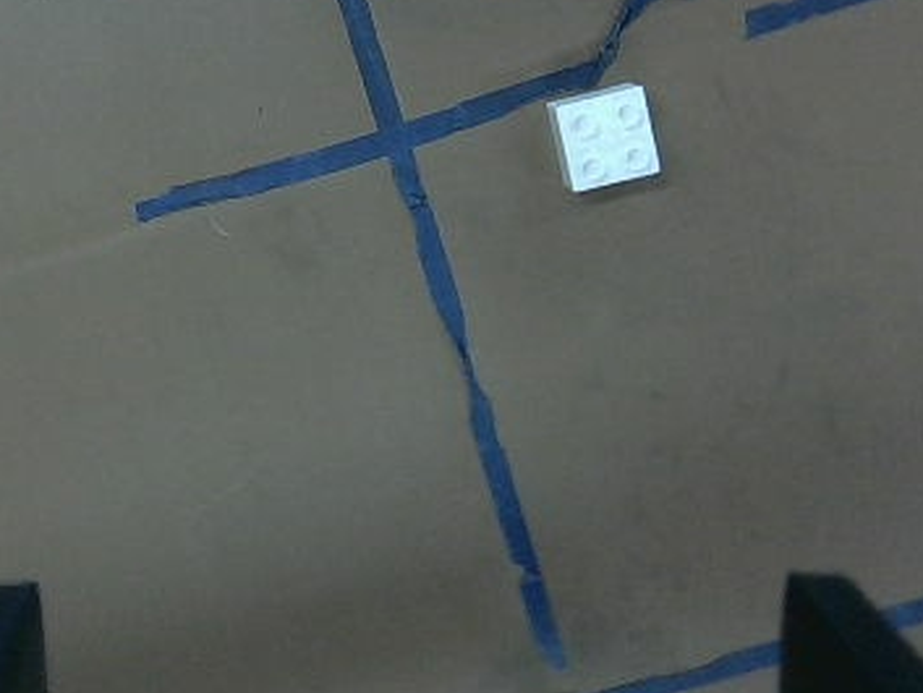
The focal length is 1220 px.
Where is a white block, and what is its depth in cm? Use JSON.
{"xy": [605, 132], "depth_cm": 43.4}
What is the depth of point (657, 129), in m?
0.45
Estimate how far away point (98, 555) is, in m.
0.48
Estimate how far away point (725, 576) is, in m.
0.47
